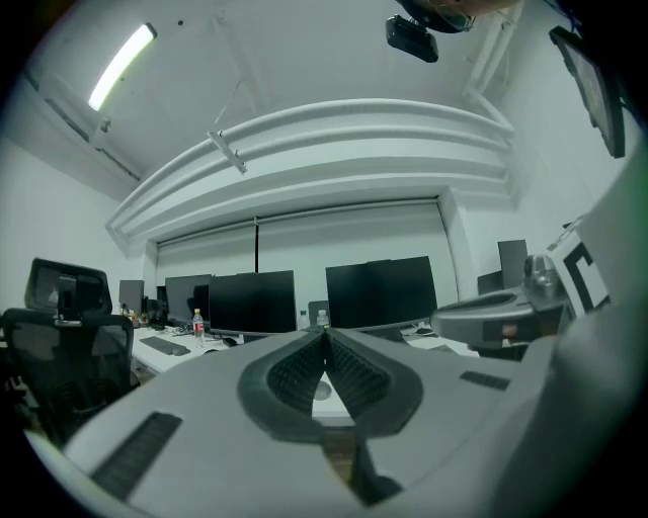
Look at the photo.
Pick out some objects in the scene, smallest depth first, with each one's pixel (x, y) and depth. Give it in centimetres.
black computer monitor: [377, 294]; 68.4 cm
black computer monitor: [249, 304]; 71.5 cm
white roller blind: [305, 246]; 127.0 cm
white roller blind: [227, 253]; 135.2 cm

